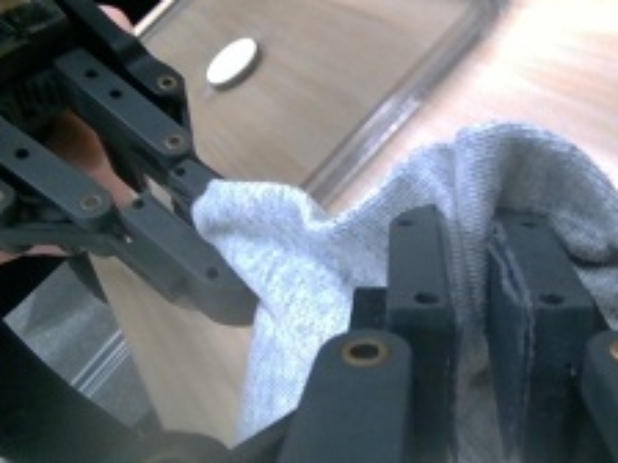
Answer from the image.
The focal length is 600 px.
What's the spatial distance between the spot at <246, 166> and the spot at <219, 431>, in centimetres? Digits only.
12.8
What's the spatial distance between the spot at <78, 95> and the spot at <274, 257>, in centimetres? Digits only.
8.6
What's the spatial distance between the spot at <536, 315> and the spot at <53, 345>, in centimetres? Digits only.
163.9
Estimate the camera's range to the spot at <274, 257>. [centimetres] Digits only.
13.7
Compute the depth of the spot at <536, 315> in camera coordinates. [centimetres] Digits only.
7.1
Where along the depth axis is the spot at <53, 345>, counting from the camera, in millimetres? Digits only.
1562
